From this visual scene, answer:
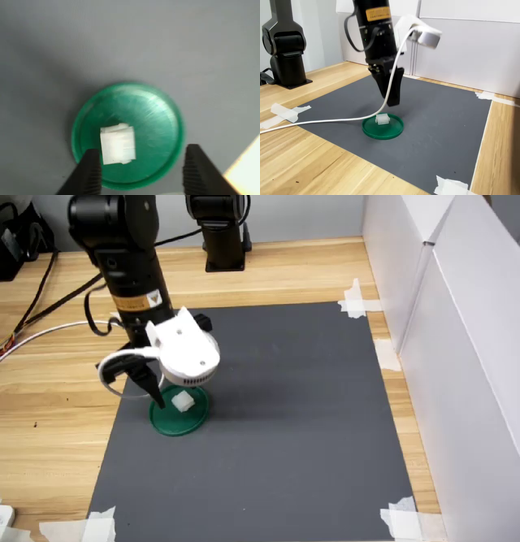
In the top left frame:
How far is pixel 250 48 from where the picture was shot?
184mm

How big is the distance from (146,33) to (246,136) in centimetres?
12.0

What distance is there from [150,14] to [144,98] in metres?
0.059

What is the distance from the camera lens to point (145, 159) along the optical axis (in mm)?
199

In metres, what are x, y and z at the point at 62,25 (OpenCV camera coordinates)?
(-0.044, -0.047, 0.161)

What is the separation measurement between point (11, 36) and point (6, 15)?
0.042 feet

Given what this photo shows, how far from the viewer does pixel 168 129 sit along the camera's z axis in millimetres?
196

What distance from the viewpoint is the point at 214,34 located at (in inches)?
6.96

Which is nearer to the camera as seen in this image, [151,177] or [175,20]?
[175,20]

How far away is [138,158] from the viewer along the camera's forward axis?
198 mm

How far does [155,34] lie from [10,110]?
0.113 m

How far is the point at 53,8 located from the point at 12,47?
36 mm

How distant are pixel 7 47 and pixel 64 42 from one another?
0.035 m

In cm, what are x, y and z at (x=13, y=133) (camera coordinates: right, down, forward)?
(-8.3, 2.5, 17.6)

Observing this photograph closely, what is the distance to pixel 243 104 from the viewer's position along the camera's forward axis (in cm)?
19.7

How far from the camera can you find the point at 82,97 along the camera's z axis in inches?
7.01

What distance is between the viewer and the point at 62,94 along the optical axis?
17.4 cm

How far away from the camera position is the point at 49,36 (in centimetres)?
16.1

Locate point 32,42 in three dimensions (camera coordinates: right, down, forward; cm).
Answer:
(-6.4, -3.6, 16.1)
